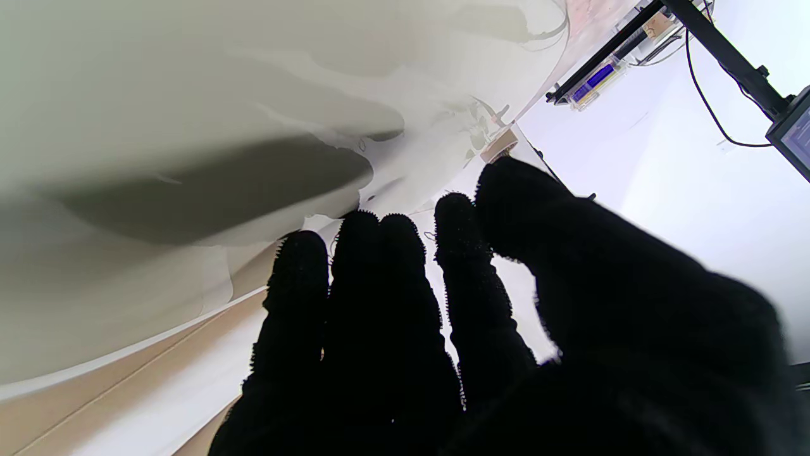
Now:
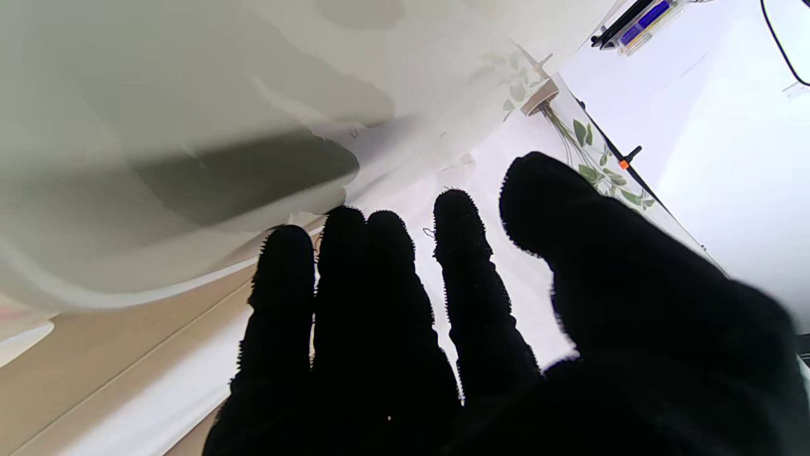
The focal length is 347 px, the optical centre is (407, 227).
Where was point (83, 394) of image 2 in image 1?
out of view
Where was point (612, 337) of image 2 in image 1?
on the gripper
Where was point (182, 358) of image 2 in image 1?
[99, 426]
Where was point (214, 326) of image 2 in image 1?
[141, 386]
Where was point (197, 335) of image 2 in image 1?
[121, 397]
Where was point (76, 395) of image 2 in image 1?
out of view
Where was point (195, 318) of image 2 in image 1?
[120, 378]
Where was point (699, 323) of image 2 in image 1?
on the gripper
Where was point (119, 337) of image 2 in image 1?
[24, 402]
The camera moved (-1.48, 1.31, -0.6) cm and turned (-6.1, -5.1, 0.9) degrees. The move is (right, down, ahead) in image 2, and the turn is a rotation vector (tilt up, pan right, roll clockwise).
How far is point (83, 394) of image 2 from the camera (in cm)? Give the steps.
Same point in image 1: out of view, so can't triangulate
Depth by eye ≈ 29.3 cm
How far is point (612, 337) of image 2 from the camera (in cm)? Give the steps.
Same point in image 1: it moves with the camera, so can't triangulate
Depth by eye ≈ 5.6 cm
